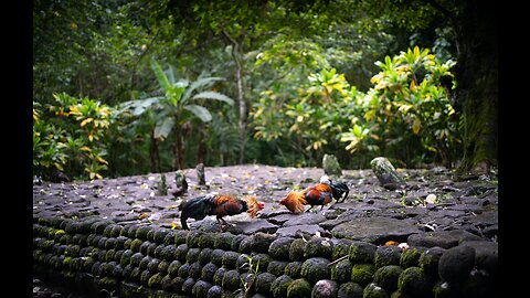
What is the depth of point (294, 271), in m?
2.36
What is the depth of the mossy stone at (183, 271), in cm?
289.3
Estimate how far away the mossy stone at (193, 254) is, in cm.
289.3
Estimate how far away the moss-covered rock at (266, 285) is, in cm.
242.6
